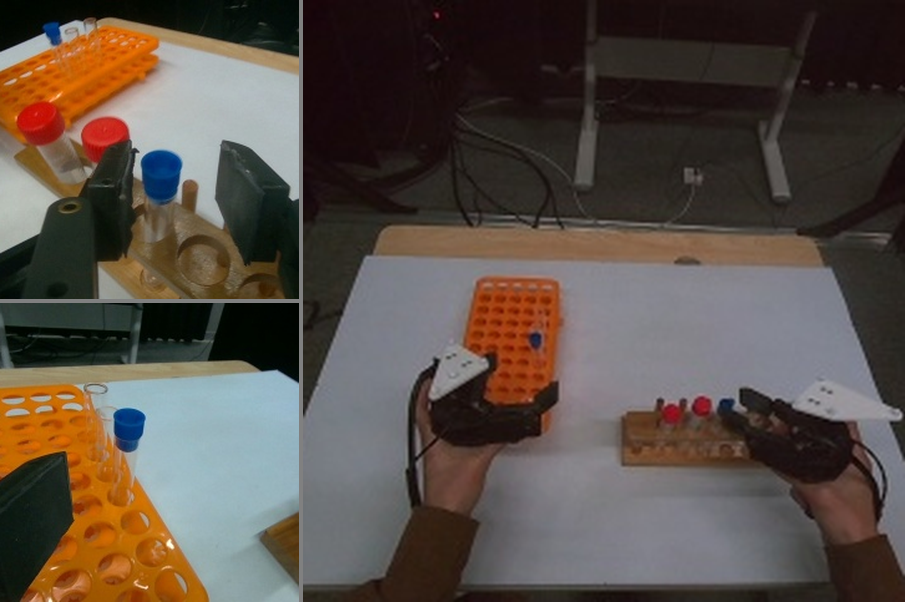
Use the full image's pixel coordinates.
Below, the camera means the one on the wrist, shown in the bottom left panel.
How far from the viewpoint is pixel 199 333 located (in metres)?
2.470

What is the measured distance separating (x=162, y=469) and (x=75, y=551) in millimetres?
144

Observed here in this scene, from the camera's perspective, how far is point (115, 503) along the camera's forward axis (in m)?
0.181

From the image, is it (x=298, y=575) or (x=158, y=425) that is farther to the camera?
(x=158, y=425)

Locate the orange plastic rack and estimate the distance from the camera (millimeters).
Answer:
(25, 446), 210 millimeters

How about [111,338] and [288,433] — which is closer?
[288,433]

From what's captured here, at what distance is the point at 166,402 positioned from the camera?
0.389 m

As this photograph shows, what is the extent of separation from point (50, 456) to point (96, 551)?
92 millimetres

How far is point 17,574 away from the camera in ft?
0.211

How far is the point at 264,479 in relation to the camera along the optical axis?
0.296m

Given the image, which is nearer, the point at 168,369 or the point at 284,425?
the point at 284,425

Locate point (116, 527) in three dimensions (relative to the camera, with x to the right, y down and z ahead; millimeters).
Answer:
(-20, 46, 167)

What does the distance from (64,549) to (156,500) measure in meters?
0.108

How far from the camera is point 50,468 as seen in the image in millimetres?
76

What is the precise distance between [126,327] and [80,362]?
37.1cm

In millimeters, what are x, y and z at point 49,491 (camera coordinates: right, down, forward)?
(-27, 11, 76)

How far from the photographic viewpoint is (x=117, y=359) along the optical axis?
1921mm

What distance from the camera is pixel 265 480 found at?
295 millimetres
